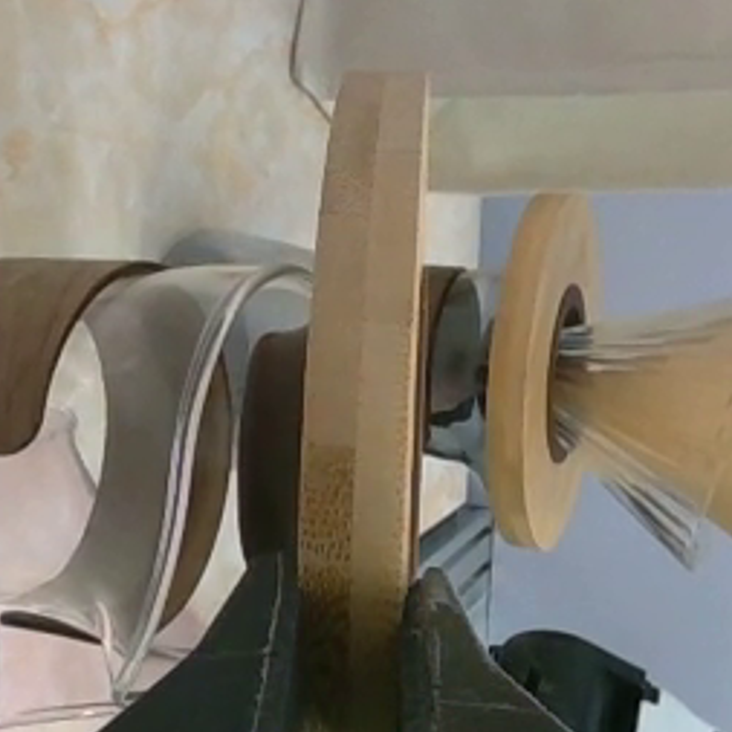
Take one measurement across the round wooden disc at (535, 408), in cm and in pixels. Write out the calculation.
Physical span: about 11.1 cm
Opposite edges: (523, 544), (555, 195)
Apparent span = sqrt((555 - 523)^2 + (544 - 195)^2) = 350 px
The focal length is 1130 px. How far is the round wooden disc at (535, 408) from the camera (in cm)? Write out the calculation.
Depth = focal length * physical span / apparent span = 1130 * 11.1 / 350 = 35.8 cm
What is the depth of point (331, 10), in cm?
49.9
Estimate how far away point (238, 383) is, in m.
0.18
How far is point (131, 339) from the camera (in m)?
0.18
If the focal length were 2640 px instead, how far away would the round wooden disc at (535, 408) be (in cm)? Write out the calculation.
Depth = focal length * physical span / apparent span = 2640 * 11.1 / 350 = 83.7 cm
